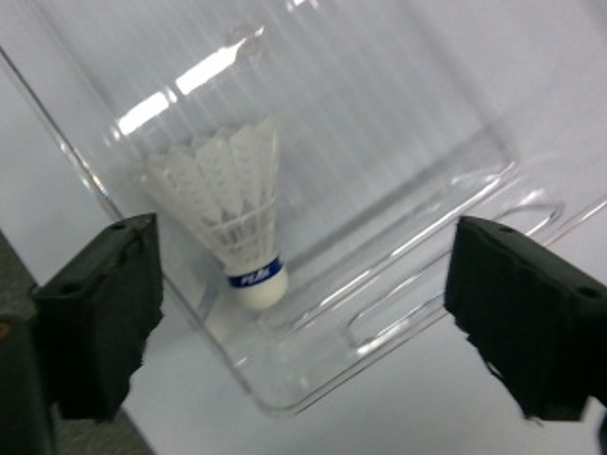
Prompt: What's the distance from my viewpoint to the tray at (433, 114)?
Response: It's 20.6 centimeters away.

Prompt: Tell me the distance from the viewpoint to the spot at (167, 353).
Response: Maybe 19.9 centimeters.

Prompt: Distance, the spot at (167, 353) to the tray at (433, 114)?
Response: The distance is about 17.6 centimeters.

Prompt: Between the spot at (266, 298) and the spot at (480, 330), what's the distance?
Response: Roughly 10.6 centimeters in a straight line.

